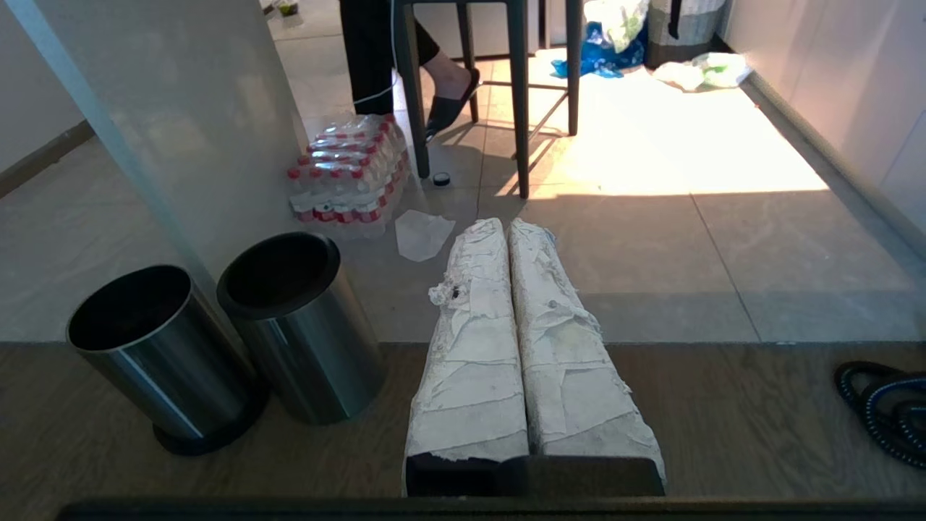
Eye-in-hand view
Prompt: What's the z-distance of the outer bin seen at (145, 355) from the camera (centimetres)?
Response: ~72.8 centimetres

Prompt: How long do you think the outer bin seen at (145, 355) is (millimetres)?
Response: ~370 millimetres

